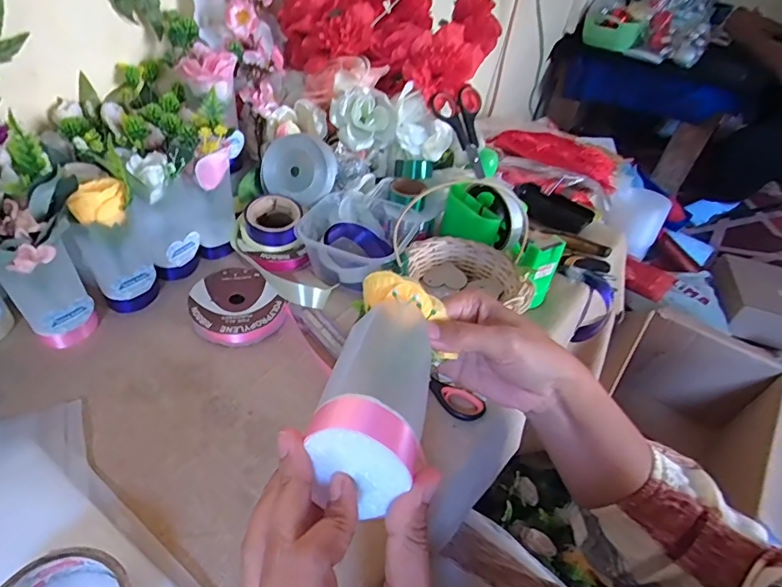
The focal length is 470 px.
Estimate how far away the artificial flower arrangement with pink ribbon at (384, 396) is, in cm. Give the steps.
Opposite edges: (408, 278), (321, 507)
Actual size across the line of sight ≈ 13.3 cm
Size in pixels = sqrt((408 - 321)^2 + (507 - 278)^2) = 245 px
Depth = focal length * actual size / size in pixels = 470 * 13.3 / 245 = 25.5 cm
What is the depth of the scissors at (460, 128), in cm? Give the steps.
Opposite edges: (430, 97), (485, 176)
Actual size across the line of sight ≈ 11.5 cm
Size in pixels = sqrt((485 - 430)^2 + (176 - 97)^2) = 96 px
Depth = focal length * actual size / size in pixels = 470 * 11.5 / 96 = 56.3 cm
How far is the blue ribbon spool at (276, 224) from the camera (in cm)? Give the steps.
Opposite edges: (242, 216), (302, 216)
Actual size across the line of sight ≈ 6.7 cm
Size in pixels = 302 - 242 = 60 px
Depth = focal length * actual size / size in pixels = 470 * 6.7 / 60 = 52.5 cm
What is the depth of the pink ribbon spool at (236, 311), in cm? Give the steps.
Opposite edges: (187, 306), (286, 306)
Actual size across the line of sight ≈ 10.0 cm
Size in pixels = 286 - 187 = 99 px
Depth = focal length * actual size / size in pixels = 470 * 10.0 / 99 = 47.5 cm
